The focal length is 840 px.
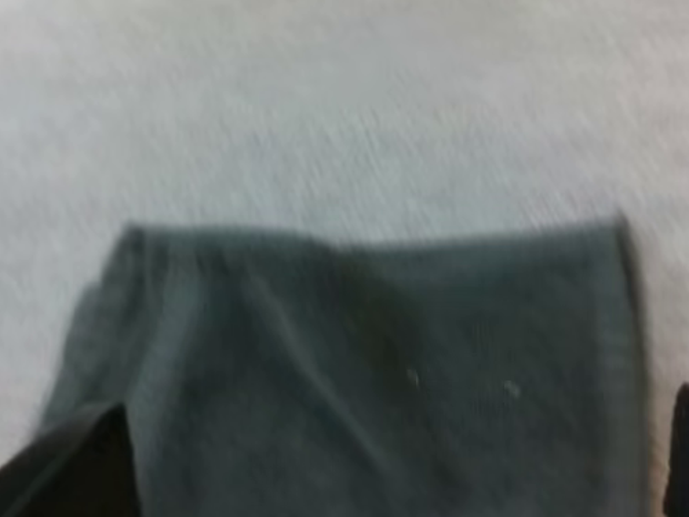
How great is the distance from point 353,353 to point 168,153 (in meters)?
0.170

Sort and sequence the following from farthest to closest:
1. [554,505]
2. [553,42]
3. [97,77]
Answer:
[97,77]
[553,42]
[554,505]

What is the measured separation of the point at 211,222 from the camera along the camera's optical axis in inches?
16.84

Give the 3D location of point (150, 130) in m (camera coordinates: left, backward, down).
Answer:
(0.108, -0.471, -0.071)

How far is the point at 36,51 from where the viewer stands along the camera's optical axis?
1.788ft

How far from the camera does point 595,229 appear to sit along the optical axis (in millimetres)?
334

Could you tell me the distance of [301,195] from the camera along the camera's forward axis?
0.408 meters

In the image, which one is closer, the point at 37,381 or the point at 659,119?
the point at 659,119

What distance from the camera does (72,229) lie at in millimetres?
472

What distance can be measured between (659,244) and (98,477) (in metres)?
0.270

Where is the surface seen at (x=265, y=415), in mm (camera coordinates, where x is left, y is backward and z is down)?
(35, -373, 70)

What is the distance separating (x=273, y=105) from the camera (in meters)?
0.436

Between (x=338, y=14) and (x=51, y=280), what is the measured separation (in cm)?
21.2

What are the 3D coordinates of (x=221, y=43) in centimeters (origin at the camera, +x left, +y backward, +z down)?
(6.8, -46.9, -11.9)

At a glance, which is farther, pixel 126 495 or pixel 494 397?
pixel 494 397

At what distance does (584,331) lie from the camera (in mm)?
321

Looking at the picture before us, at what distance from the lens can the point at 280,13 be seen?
45.6cm

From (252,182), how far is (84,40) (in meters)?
0.181

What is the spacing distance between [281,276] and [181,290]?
0.058 m

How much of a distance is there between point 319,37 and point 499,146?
0.126 meters

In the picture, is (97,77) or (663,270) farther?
(97,77)

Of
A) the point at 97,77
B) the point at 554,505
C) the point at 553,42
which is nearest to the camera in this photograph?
the point at 554,505

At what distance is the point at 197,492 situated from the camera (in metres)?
0.375
